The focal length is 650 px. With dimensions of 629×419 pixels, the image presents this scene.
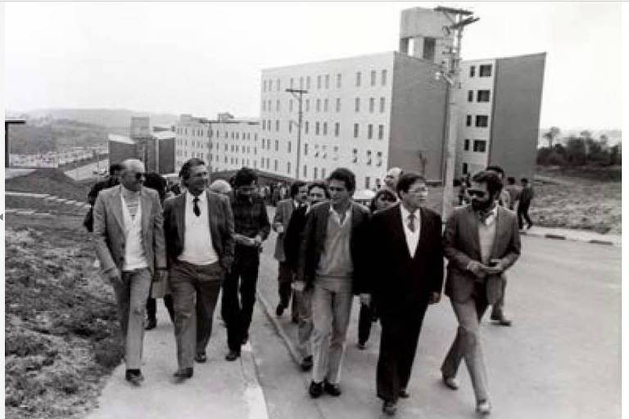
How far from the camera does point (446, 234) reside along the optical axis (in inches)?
212

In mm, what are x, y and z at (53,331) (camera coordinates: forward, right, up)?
(5953, -2381, -1110)

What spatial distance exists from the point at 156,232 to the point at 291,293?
337cm

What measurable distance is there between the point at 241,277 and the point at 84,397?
199 cm

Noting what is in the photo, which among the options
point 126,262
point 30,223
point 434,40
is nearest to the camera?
point 126,262

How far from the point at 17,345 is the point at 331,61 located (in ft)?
172

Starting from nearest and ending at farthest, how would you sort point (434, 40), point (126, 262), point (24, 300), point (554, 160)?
point (126, 262) → point (24, 300) → point (554, 160) → point (434, 40)

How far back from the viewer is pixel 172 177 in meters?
28.8

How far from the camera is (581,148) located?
33500 mm

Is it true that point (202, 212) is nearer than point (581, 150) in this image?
Yes

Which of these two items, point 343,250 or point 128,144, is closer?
point 343,250

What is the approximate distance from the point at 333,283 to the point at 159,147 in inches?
1576

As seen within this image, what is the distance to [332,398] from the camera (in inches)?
208

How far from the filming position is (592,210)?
70.1 ft

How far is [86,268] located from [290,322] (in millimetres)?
3343

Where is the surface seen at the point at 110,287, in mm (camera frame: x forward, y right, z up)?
(8344, -2604, -1001)

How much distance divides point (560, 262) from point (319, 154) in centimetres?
4581

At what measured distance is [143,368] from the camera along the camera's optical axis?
221 inches

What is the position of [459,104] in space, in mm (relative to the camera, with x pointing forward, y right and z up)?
(50844, 11271, 8206)

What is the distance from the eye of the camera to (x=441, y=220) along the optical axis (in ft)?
17.3

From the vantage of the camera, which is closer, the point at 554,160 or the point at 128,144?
the point at 128,144

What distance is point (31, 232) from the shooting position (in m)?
11.9

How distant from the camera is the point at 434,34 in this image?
5059cm
